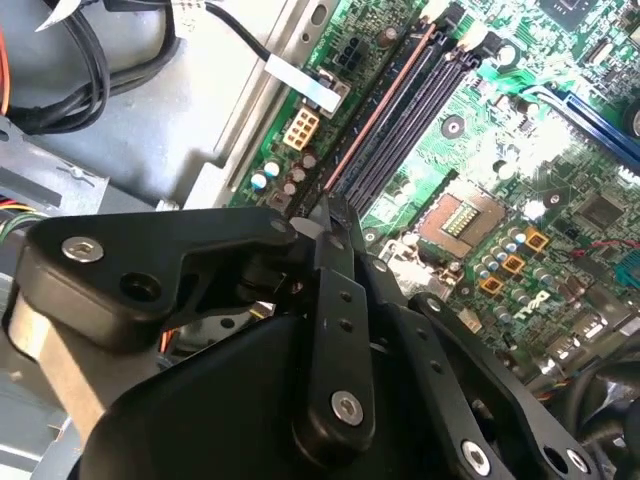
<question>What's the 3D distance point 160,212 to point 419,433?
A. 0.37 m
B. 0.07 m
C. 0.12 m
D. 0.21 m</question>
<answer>B.</answer>
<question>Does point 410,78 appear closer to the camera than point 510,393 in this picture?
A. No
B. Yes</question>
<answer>A.</answer>
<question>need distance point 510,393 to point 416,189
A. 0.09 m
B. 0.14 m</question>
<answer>B.</answer>
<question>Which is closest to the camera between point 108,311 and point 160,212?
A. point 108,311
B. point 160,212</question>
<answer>A.</answer>
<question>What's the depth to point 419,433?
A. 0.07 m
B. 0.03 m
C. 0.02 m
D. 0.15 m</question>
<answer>A.</answer>
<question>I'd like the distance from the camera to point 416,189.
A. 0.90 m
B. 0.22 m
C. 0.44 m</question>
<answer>B.</answer>
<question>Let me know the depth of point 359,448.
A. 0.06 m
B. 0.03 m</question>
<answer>A.</answer>
